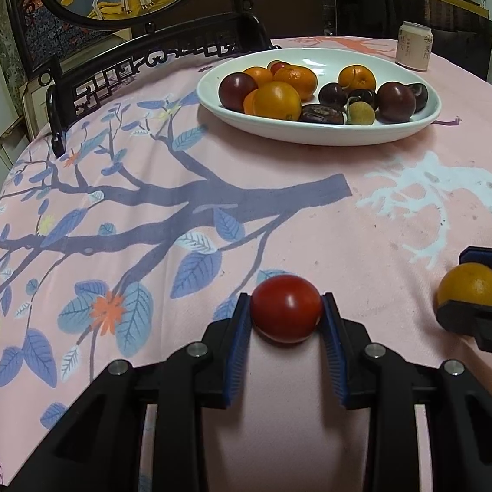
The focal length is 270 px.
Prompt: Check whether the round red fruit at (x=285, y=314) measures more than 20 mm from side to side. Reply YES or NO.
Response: YES

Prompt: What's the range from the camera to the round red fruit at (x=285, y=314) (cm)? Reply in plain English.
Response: The z-distance from the camera to the round red fruit at (x=285, y=314) is 10.2 cm.

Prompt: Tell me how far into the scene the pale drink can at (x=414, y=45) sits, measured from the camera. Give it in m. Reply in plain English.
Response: The distance from the camera to the pale drink can at (x=414, y=45) is 0.340 m.

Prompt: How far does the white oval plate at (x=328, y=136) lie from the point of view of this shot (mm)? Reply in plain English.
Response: Measured from the camera, the white oval plate at (x=328, y=136) is 173 mm away.

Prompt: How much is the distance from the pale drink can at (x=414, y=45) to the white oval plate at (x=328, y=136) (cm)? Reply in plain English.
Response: The distance from the pale drink can at (x=414, y=45) to the white oval plate at (x=328, y=136) is 36.7 cm.

